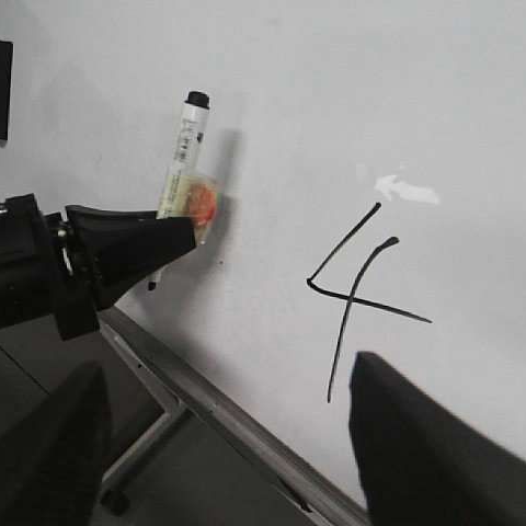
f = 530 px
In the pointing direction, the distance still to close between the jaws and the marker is 0.220 m.
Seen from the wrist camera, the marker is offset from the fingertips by 0.017 m to the left.
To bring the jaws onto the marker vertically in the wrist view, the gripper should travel 0.034 m up.
